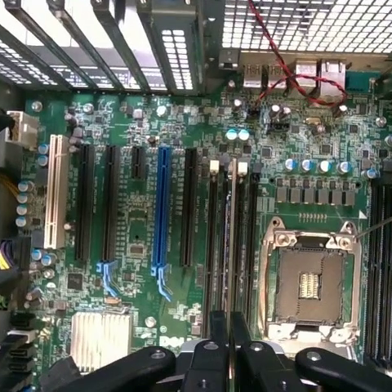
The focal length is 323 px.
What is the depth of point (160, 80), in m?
0.228
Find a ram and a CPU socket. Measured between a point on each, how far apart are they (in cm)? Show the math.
Ram: pixel (228, 236), depth: about 24.7 cm
CPU socket: pixel (312, 282), depth: about 24.7 cm
Offset in the image plane: about 7.3 cm
Depth offset = 24.7 - 24.7 = 0.0 cm
Straight-line distance = sqrt(offset in the image plane^2 + depth offset^2) = sqrt(7.3^2 + 0.0^2) = 7.3 cm
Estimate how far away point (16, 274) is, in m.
0.199
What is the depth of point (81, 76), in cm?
22.7
